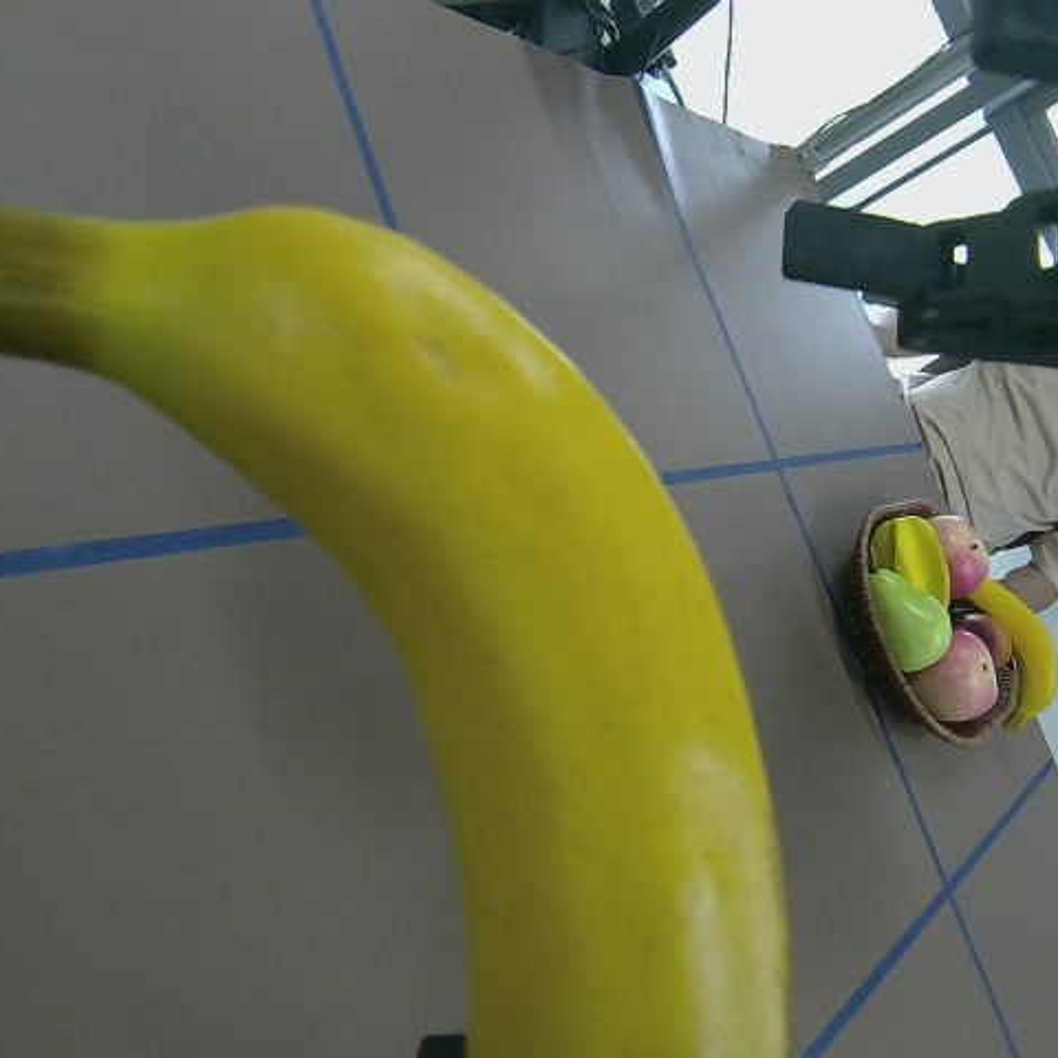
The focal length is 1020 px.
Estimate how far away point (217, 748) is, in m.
0.44
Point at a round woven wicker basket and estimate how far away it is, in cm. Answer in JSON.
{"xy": [865, 629], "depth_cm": 89.5}
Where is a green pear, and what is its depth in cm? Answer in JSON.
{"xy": [913, 618], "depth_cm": 87.7}
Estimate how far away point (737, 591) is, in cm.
80.0
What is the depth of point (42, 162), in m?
0.48
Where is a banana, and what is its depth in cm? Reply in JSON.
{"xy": [404, 413], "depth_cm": 11.7}
